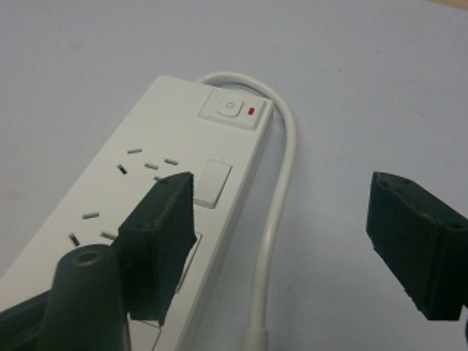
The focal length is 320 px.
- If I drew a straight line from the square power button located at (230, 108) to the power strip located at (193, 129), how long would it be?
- Approx. 2.7 cm.
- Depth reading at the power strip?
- Approx. 19.5 cm.
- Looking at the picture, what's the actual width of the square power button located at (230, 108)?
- Approx. 3.6 cm.
